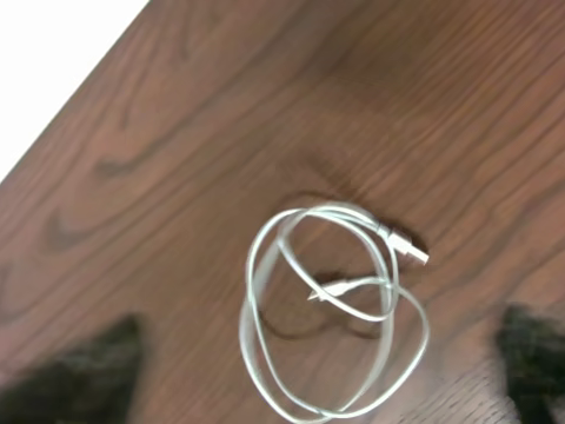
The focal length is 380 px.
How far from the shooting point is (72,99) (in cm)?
34.3

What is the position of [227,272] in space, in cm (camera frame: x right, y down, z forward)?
(-3.9, 4.4, 28.3)

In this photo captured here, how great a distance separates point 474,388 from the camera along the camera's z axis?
0.721ft

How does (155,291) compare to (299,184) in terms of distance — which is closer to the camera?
(299,184)

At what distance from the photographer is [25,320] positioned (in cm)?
35.5

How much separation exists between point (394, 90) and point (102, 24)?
235 millimetres

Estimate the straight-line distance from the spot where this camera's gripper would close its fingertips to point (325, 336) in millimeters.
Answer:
169

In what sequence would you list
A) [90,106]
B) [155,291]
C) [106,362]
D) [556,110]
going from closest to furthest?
[106,362] < [556,110] < [155,291] < [90,106]

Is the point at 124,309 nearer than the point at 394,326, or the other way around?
the point at 394,326

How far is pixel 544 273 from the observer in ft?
0.682

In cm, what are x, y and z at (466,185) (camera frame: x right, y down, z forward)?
(11.2, -1.6, 22.5)

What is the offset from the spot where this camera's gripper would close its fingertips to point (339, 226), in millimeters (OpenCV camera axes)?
(32, -25, 158)

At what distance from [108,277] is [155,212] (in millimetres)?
70

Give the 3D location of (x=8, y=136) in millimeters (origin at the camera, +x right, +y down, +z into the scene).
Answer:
(-230, -64, 336)

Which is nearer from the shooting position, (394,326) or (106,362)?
(106,362)

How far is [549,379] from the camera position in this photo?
0.070m

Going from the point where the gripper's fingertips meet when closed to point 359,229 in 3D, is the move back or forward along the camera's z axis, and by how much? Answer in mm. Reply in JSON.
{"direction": "forward", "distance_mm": 152}

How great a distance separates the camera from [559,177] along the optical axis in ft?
0.677

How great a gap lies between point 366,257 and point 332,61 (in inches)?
5.28

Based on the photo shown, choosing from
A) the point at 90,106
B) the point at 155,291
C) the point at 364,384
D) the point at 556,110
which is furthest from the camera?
the point at 90,106

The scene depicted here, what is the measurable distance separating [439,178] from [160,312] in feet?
0.746

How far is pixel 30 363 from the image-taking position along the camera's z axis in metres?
0.352

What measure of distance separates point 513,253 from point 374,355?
0.105 metres

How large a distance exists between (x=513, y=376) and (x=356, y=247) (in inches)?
6.53

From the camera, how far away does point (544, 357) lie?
72mm

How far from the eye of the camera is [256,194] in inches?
10.88

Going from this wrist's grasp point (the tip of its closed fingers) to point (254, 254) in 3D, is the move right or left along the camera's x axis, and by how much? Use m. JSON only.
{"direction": "left", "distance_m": 0.026}
